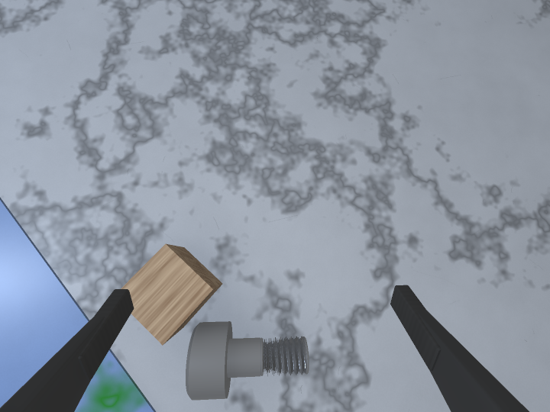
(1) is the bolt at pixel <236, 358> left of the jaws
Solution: Yes
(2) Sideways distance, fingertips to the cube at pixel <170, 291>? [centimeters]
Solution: That's 5.0 centimeters to the left.
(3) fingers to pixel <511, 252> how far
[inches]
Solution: roughly 7.8 inches
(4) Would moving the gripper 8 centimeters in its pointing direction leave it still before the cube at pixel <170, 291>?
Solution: No
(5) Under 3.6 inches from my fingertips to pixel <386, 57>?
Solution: No
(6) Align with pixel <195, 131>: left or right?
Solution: Pixel <195, 131>? left.
